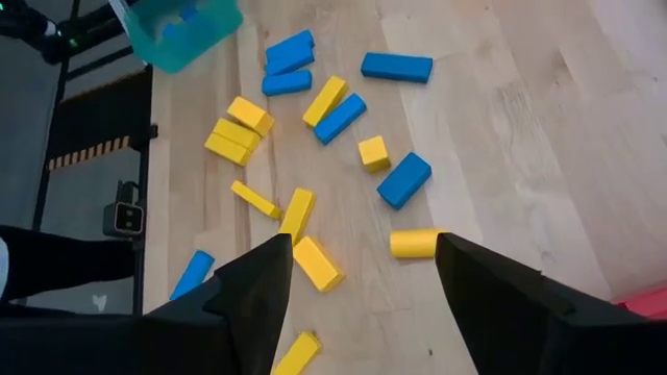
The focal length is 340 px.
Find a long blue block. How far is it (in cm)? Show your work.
Position in the image: (350, 108)
Endpoints: (317, 138), (362, 99)
Span in the image = √((362 − 317)² + (138 − 99)²) = 60 px
Actual span ≈ 7.8 cm
Depth = focal length × actual span ÷ span in the image = 340 × 7.8 ÷ 60 = 44.2 cm
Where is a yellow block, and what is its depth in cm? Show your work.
Position in the image: (335, 90)
Endpoints: (309, 125), (341, 79)
Span in the image = √((341 − 309)² + (125 − 79)²) = 56 px
Actual span ≈ 7.7 cm
Depth = focal length × actual span ÷ span in the image = 340 × 7.7 ÷ 56 = 46.8 cm
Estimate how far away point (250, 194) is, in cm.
44.2
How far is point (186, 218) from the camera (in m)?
0.495
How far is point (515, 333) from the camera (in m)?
0.068
